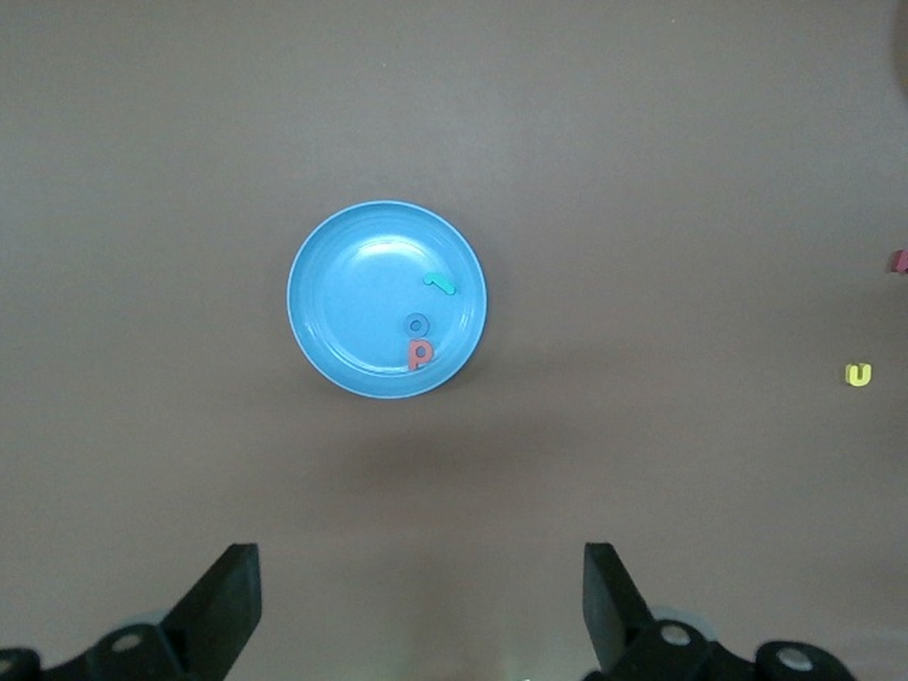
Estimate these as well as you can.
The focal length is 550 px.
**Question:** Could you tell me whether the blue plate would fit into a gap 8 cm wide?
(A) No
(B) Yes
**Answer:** (A)

